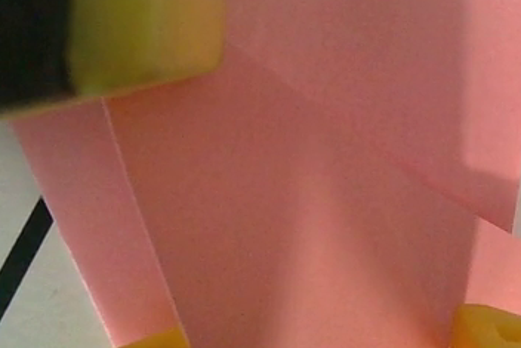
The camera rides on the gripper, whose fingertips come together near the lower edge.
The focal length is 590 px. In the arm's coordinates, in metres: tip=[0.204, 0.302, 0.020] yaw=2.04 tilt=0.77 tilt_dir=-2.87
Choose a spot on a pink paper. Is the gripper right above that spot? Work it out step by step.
Pink paper: pixel (372, 61)
Going straight down, the gripper lands at: (341, 338)
Gap right in the picture ≈ 0.006 m
Gap up in the picture ≈ 0.052 m
Picture right, in the arm's axes = (cos(yaw), sin(yaw)) = (cos(2.04), sin(2.04)) = (-0.452, 0.892)
Picture up, in the arm's axes = (-sin(yaw), cos(yaw)) = (-0.892, -0.452)
Move = gap right × picture right + gap up × picture up = 0.006 × (-0.452, 0.892) + 0.052 × (-0.892, -0.452) = (-0.049, -0.018) m
New position = tip + move = (0.204, 0.302) + (-0.049, -0.018) = (0.155, 0.284) m
Distance to move = √((-0.049)² + (-0.018)²) = 0.052 m
Lined up (within 0.02 m)? 0.052 ≥ 0.02, so no
